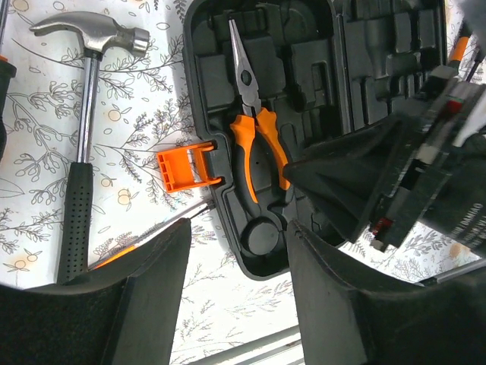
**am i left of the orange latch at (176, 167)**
No.

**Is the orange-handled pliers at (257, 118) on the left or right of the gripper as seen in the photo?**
Right.

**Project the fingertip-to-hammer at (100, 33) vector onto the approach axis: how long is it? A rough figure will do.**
13 cm.

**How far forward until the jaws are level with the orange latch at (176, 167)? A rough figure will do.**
9 cm.

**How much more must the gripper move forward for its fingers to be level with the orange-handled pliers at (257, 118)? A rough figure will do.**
12 cm.

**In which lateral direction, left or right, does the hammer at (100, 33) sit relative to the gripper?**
Left.

